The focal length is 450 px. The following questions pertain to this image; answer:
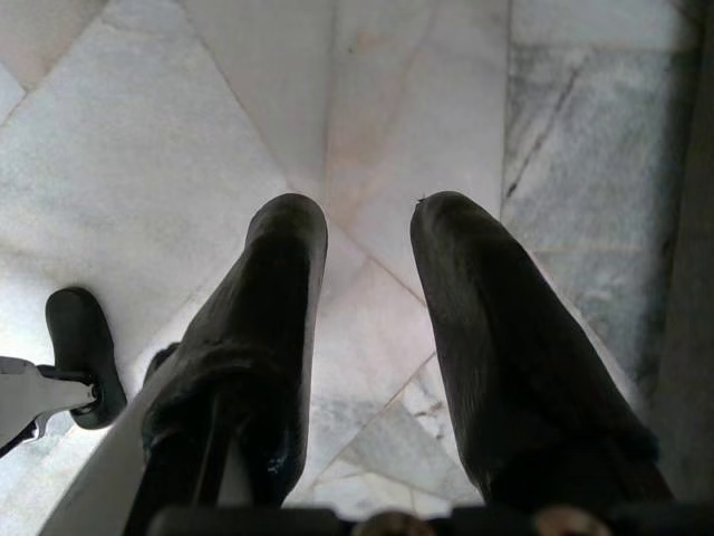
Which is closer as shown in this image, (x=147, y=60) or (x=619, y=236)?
(x=147, y=60)

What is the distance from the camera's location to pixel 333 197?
2.056ft

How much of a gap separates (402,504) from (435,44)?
68.4 centimetres

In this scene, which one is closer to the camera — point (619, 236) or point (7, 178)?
point (7, 178)

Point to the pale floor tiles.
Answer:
(167, 134)

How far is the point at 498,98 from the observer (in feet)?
2.074

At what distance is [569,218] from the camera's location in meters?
0.660

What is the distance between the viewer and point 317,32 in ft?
1.976

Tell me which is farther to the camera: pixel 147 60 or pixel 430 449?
pixel 430 449

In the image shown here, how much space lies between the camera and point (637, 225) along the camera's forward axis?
2.195 feet

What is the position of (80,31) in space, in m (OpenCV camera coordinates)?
(-0.354, -0.298, 0.579)

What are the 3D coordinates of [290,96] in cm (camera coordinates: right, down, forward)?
(-8.6, -22.4, 60.7)

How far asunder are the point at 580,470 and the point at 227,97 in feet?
2.022

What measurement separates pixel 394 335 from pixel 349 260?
128 millimetres

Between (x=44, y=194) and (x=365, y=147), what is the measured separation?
1.427 ft

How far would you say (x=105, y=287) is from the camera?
24.12 inches

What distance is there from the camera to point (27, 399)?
18.28 inches

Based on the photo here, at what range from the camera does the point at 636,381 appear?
69.9 cm
